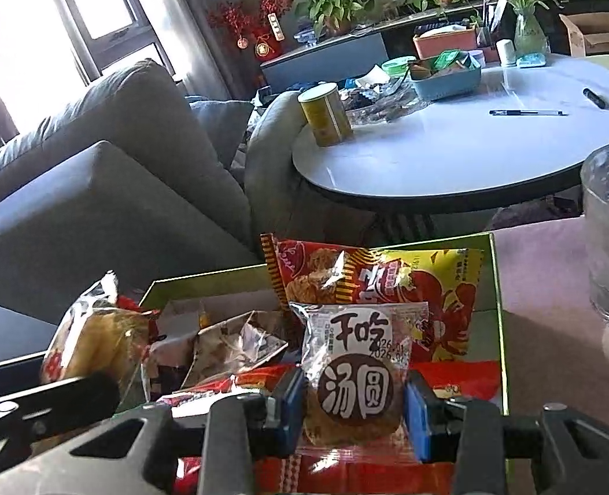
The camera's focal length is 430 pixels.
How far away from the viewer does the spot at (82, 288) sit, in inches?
26.3

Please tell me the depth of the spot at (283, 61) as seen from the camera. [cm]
211.7

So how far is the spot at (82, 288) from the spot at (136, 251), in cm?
18.9

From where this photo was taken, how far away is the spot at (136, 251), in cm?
56.8

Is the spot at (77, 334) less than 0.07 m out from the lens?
no

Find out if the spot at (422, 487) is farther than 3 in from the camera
yes

